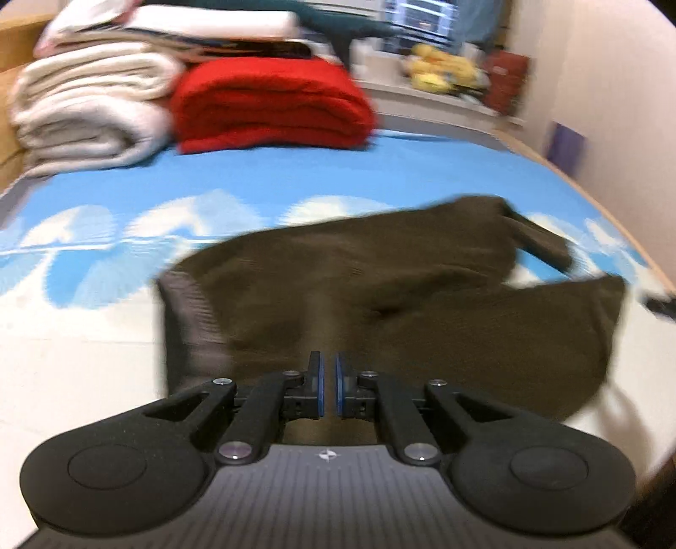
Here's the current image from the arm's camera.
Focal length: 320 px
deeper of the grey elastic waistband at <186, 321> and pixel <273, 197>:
pixel <273, 197>
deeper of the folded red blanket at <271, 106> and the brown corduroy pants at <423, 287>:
the folded red blanket
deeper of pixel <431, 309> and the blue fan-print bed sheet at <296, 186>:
the blue fan-print bed sheet at <296, 186>
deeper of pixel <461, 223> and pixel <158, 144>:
pixel <158, 144>
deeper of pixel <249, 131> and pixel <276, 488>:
pixel <249, 131>
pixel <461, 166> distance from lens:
89 centimetres
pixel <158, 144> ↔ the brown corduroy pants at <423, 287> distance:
75 centimetres
